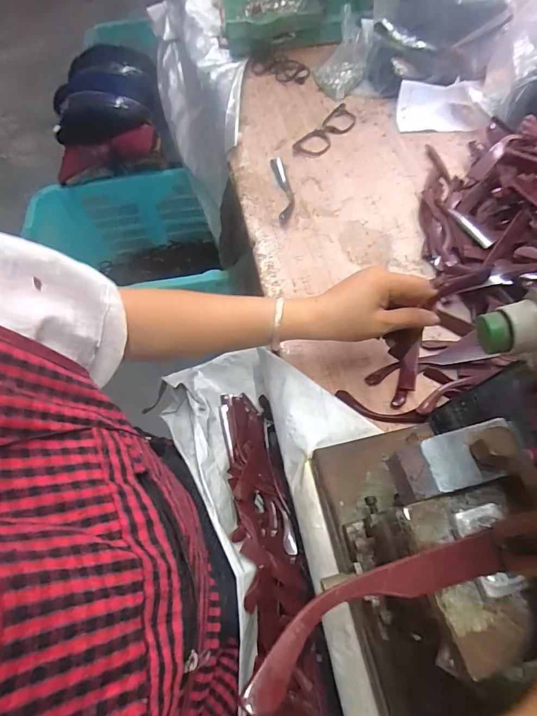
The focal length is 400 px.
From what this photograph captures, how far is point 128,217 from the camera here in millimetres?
1460

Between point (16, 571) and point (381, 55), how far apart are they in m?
0.852

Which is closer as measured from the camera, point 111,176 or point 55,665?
point 55,665

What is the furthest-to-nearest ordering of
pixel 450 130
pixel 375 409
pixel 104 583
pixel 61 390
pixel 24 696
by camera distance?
pixel 450 130 → pixel 375 409 → pixel 61 390 → pixel 104 583 → pixel 24 696

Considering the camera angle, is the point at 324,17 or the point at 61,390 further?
the point at 324,17

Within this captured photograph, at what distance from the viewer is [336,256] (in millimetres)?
550

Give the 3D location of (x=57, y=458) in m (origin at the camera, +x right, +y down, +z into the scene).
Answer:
(-0.131, 0.062, 0.246)

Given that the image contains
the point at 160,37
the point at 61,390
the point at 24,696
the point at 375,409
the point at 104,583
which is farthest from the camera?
the point at 160,37

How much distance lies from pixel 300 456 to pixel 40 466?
25.4 cm

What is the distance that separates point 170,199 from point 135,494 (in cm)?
133.3

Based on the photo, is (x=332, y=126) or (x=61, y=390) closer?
(x=61, y=390)

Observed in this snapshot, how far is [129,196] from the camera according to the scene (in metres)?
1.398

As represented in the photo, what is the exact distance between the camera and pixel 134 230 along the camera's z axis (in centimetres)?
150.1

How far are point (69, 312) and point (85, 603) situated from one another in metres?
0.222

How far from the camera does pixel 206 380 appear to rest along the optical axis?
0.620 metres

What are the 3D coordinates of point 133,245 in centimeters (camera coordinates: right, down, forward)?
(-52.7, -43.9, 155.1)

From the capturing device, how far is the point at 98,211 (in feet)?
4.701

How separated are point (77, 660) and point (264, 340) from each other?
1.001 ft

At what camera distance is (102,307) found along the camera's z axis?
35.0 centimetres

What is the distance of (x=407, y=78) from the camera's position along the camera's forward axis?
0.682m

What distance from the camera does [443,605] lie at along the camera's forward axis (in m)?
0.196

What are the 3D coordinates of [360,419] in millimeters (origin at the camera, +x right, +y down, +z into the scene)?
(99, 66, 426)

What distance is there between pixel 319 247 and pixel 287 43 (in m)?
0.595
